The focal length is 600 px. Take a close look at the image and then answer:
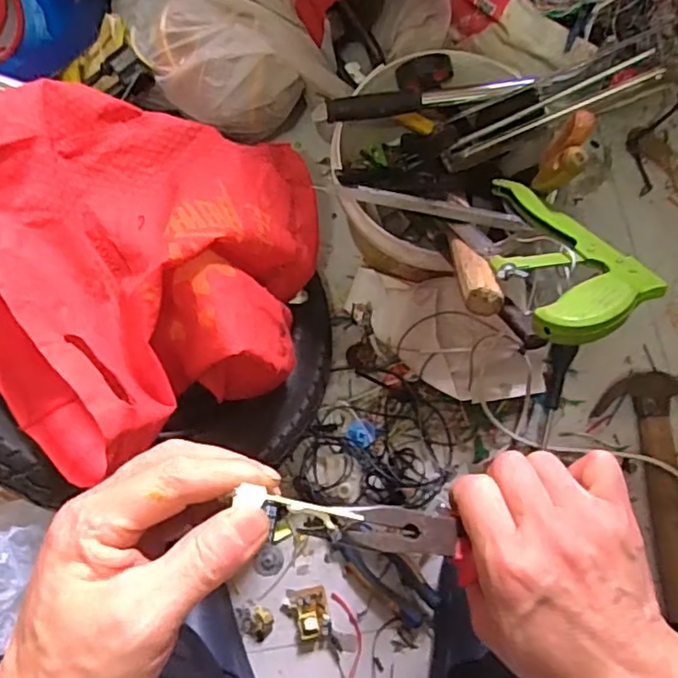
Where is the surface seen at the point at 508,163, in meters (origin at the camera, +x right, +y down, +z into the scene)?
(0.208, -0.216, 0.743)

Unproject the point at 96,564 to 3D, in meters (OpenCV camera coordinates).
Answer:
(-0.096, 0.089, 0.239)

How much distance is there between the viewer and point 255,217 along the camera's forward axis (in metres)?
0.522

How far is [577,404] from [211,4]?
0.617 meters

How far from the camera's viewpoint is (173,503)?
9.92 inches

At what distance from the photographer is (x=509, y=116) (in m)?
0.629

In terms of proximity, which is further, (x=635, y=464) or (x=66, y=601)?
(x=635, y=464)

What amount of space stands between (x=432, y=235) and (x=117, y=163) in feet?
1.001

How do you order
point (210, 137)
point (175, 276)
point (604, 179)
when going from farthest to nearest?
point (604, 179) > point (210, 137) > point (175, 276)

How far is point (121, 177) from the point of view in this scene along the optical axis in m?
0.545

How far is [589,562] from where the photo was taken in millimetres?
287

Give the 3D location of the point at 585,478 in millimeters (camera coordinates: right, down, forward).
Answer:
(132, 75, 324)

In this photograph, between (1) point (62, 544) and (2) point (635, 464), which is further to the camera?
(2) point (635, 464)

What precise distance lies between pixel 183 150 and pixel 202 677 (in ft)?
1.606

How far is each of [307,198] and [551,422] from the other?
1.264 ft

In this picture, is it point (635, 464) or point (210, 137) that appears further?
point (635, 464)

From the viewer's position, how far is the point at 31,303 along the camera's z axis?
459 mm

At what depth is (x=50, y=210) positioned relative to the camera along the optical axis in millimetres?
495

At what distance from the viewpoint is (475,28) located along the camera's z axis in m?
0.679

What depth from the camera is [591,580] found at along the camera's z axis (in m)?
0.285

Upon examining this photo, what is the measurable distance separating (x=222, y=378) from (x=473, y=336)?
296mm

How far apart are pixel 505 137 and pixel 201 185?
33.2cm

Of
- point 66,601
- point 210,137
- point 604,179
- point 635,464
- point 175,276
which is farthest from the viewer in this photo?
point 604,179
